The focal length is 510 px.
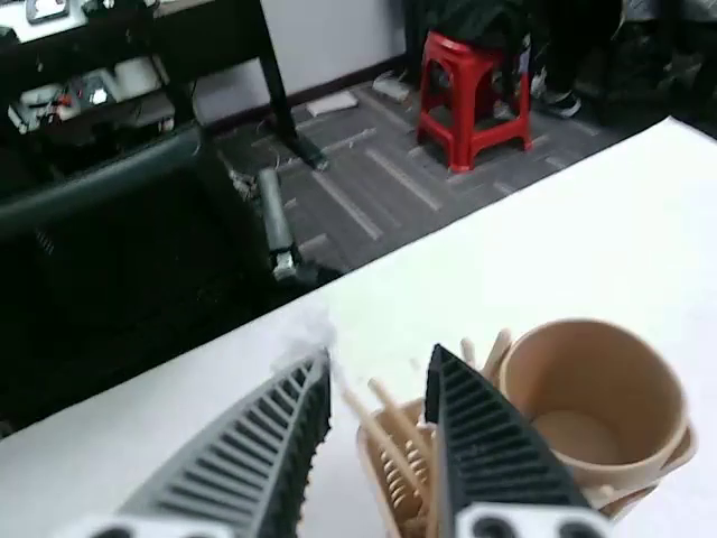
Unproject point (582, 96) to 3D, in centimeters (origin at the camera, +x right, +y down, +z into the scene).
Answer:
(84.3, -59.3, 183.4)

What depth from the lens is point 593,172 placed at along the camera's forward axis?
20.94 inches

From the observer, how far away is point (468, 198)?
1.582 metres

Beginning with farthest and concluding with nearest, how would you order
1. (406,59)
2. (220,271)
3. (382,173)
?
(406,59)
(382,173)
(220,271)

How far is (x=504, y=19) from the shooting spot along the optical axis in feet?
4.737

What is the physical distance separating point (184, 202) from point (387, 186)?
3.866 ft

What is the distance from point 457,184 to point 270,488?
161.4cm

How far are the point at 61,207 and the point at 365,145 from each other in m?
1.414

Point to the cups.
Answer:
[594, 392]

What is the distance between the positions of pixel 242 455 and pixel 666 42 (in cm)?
187.6

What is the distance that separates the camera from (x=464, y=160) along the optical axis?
165.0 centimetres

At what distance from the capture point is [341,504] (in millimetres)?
354

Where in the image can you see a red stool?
[476,79]

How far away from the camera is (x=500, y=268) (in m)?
0.466

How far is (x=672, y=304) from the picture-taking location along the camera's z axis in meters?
0.425

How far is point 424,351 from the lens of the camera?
0.425 metres

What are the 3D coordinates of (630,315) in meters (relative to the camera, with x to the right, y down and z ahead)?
(0.234, 0.044, 0.422)

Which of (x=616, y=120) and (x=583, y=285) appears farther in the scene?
(x=616, y=120)

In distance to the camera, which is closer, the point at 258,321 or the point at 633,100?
the point at 258,321
